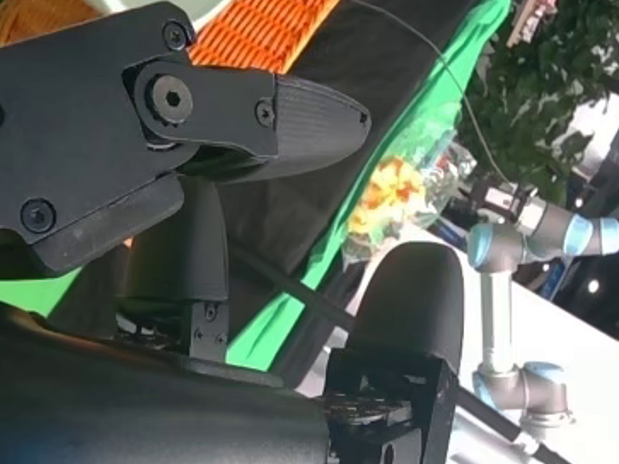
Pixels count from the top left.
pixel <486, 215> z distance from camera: 1.39 m
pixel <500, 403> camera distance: 1.73 m
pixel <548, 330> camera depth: 1.97 m
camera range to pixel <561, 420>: 1.72 m
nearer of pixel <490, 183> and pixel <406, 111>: pixel <406, 111>
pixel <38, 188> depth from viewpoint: 0.09 m
